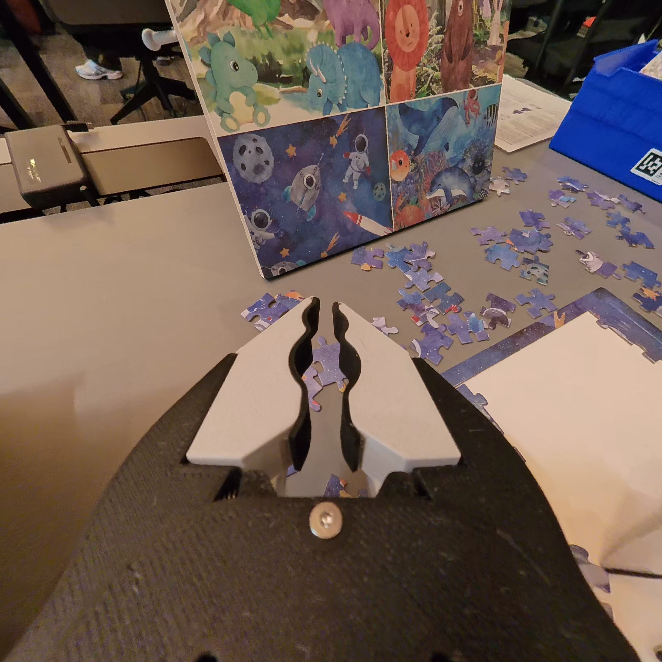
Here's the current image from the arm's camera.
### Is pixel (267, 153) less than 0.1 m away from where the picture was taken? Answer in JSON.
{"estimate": false}

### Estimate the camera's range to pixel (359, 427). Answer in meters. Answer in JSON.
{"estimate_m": 0.072}

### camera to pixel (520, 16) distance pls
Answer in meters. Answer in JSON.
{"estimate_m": 1.855}

